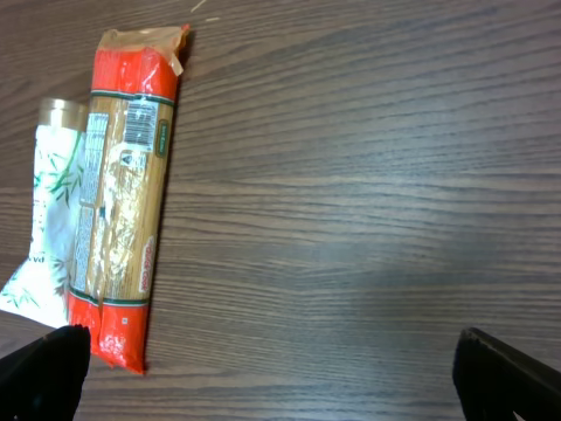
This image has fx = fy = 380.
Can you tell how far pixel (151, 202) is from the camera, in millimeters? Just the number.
335
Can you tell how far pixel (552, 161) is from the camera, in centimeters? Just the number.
26.4
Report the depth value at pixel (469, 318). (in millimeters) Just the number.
274
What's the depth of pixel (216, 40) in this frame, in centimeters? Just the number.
34.2
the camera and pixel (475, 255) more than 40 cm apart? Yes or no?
No
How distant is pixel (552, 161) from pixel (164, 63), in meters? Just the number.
0.310
